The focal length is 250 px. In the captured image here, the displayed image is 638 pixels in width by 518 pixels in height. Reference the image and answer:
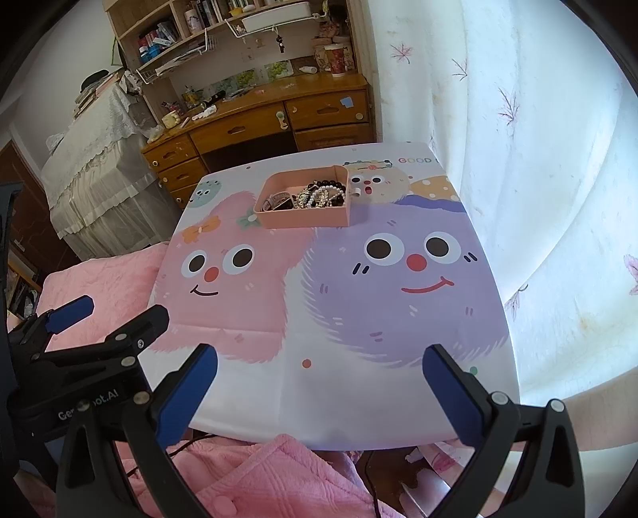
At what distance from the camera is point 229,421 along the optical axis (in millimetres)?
290

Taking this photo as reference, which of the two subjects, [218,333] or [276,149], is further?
[276,149]

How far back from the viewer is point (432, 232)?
393 mm

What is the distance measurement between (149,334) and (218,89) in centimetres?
166.3

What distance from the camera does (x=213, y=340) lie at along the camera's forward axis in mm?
363

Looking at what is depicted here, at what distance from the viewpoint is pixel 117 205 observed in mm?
1110

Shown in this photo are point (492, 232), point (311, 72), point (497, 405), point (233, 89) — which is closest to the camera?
point (497, 405)

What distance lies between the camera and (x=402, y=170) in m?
0.50

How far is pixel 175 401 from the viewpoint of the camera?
0.07 meters

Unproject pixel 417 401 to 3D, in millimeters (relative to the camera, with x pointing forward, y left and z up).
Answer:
(264, -124, -162)

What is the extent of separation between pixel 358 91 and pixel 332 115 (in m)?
0.15

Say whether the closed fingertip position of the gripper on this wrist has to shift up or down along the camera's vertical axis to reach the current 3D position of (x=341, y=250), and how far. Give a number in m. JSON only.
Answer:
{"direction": "up", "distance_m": 0.078}

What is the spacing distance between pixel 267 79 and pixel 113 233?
148.4 centimetres

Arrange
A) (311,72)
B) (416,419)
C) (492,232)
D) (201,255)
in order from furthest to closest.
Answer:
(311,72) → (201,255) → (492,232) → (416,419)

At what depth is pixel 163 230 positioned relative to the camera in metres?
1.31

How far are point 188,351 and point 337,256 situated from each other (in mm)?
303

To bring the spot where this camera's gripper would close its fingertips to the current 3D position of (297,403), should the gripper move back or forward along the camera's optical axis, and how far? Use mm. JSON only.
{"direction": "forward", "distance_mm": 163}

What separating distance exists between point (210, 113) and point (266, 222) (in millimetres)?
887

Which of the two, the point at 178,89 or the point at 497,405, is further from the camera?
the point at 178,89

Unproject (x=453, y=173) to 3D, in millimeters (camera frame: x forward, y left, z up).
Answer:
(435, -286, 217)

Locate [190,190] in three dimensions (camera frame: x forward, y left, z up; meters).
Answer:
(1.210, 0.753, 0.488)

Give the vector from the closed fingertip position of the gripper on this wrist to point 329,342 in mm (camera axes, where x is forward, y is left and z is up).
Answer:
(201, -13, -58)

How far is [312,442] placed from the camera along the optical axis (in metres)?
0.26

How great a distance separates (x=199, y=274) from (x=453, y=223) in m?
0.50

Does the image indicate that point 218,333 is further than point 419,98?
No

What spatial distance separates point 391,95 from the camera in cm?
50.8

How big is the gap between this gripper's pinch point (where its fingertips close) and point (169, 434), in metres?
0.09
